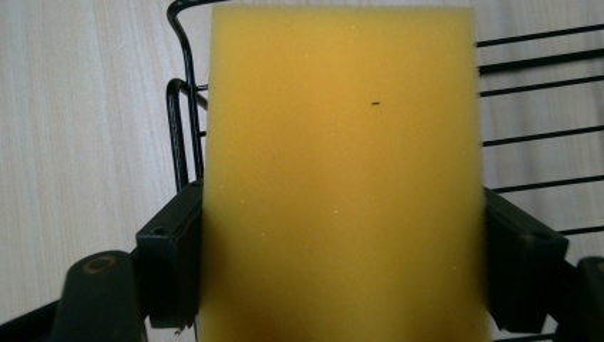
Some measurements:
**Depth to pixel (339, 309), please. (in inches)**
roughly 2.7 inches

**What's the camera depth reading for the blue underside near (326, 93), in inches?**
I don't see the blue underside anywhere in the frame.

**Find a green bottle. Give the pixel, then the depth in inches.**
This photo doesn't show any green bottle.

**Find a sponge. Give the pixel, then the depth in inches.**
(342, 178), 2.6 inches

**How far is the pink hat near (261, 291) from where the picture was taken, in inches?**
I don't see any pink hat in this image.

